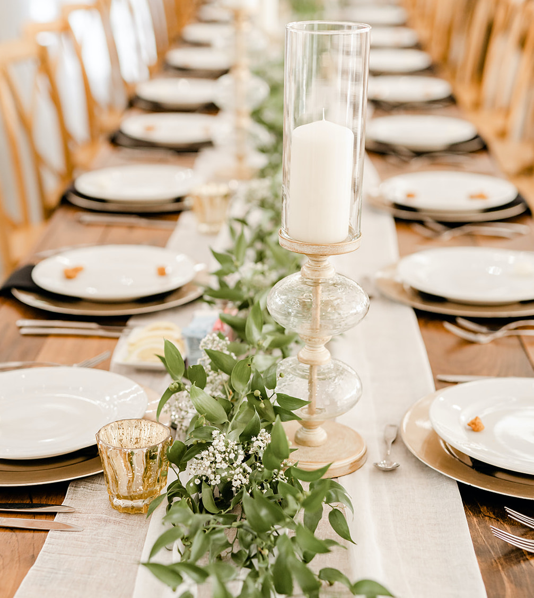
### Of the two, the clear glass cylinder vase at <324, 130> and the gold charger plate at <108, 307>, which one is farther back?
the gold charger plate

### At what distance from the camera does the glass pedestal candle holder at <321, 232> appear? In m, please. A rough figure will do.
1.4 m

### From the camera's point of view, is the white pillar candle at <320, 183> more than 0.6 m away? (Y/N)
Y

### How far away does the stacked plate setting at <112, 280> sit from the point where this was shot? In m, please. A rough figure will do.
2.0 m

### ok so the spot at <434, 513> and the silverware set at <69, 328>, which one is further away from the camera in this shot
the silverware set at <69, 328>

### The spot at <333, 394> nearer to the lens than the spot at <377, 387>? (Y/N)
Y

